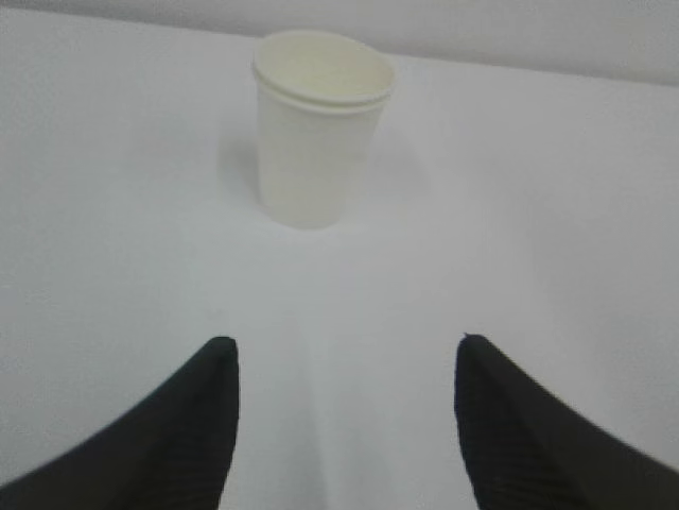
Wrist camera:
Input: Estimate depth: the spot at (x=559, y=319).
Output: 29 centimeters
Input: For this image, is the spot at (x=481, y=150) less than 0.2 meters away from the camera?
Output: no
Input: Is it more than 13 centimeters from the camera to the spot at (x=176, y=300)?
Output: yes
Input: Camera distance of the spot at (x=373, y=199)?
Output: 34 centimeters
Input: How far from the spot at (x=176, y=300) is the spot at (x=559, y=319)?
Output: 20 centimeters
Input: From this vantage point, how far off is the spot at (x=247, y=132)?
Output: 37 centimeters
